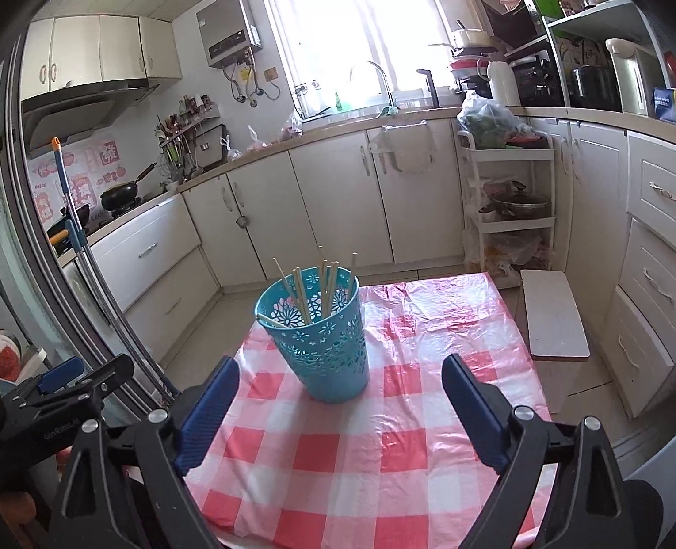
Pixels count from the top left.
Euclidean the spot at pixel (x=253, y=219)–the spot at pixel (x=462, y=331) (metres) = 1.23
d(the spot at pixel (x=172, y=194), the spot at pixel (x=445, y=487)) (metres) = 1.67
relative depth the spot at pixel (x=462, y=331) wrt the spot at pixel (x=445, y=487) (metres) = 0.20
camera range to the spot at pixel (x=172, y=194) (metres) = 1.30
